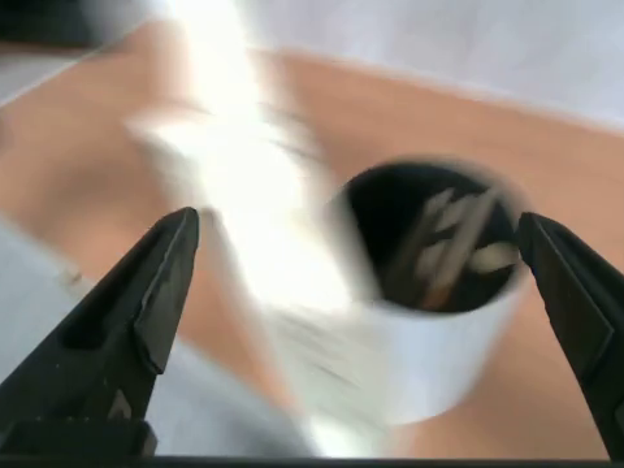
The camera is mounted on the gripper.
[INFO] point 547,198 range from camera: 56.1 cm
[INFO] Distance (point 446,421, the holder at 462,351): 15.0 cm
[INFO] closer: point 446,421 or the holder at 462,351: the holder at 462,351
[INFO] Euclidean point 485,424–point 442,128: 47.1 cm
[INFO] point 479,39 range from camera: 66.3 cm
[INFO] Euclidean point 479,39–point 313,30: 32.5 cm
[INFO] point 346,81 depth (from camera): 83.1 cm
